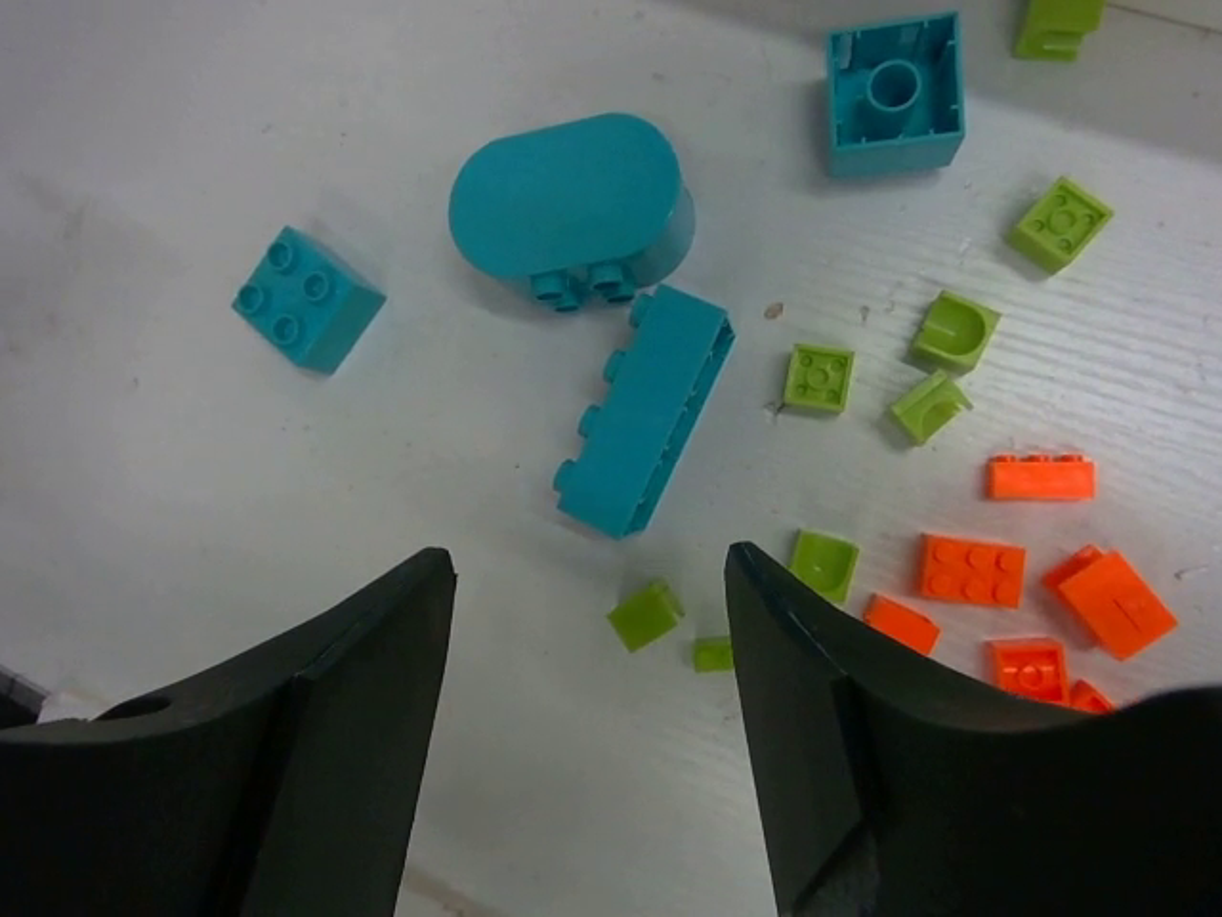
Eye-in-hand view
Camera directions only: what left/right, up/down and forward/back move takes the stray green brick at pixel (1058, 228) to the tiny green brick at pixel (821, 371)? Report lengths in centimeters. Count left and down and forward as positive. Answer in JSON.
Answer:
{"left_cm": 5.6, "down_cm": 3.4, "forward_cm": 1.4}
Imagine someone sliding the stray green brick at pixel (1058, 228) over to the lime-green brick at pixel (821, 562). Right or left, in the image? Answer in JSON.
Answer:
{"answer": "left"}
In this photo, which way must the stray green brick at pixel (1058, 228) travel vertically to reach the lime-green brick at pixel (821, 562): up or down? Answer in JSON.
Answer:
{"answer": "down"}
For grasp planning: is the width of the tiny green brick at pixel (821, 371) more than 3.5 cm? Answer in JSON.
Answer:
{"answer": false}
